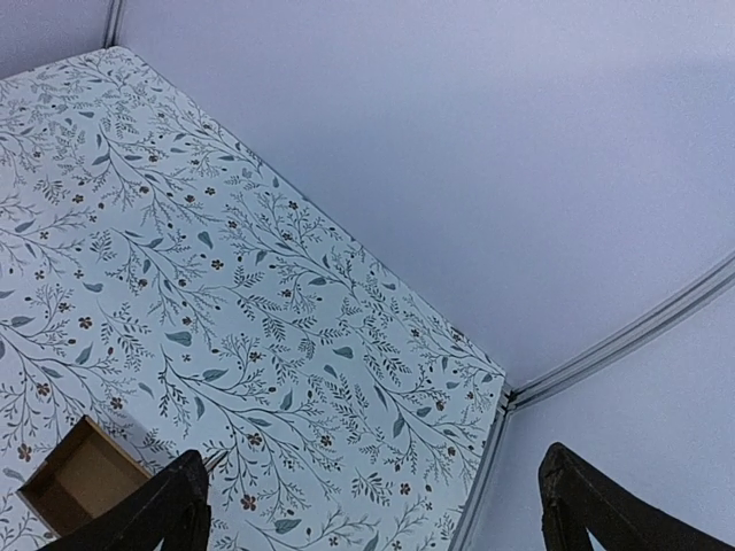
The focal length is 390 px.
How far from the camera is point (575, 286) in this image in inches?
21.49

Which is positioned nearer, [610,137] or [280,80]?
[610,137]

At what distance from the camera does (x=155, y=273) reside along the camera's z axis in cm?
45.9

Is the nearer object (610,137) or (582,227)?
(610,137)

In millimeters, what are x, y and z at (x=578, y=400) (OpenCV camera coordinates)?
(343, 208, 559)

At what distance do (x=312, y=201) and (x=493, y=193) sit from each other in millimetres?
318

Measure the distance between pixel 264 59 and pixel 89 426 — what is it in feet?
1.926

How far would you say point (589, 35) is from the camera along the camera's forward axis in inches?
14.21

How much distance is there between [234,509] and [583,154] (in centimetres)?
59.7

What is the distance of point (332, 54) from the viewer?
522 mm

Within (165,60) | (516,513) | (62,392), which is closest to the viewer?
(62,392)

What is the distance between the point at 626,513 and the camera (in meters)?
0.055

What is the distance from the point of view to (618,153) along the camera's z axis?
42.1 centimetres

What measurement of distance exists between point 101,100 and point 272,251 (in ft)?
1.497

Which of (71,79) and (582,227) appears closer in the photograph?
(582,227)

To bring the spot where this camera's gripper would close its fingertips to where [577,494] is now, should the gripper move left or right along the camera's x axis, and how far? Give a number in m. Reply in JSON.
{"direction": "right", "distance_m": 0.047}

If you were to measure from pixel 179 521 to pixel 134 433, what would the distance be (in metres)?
0.351

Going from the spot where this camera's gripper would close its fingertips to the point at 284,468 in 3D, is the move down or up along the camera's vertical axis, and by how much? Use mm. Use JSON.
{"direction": "down", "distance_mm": 173}

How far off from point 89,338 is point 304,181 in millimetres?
438

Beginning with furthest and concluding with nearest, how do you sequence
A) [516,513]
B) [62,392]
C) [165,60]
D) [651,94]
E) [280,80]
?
[165,60], [280,80], [516,513], [651,94], [62,392]

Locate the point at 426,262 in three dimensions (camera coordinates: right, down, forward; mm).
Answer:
(96, -19, 650)

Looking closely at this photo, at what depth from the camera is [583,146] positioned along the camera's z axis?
1.440ft

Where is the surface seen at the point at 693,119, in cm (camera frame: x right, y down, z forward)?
(40.5, -19.2, 34.7)

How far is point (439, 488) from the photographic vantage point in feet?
1.600

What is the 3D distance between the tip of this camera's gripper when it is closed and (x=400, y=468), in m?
0.441

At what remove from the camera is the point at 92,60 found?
1.980 feet

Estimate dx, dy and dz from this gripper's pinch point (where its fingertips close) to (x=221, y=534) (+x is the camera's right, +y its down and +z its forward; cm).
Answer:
(-15.7, 22.1, 23.5)
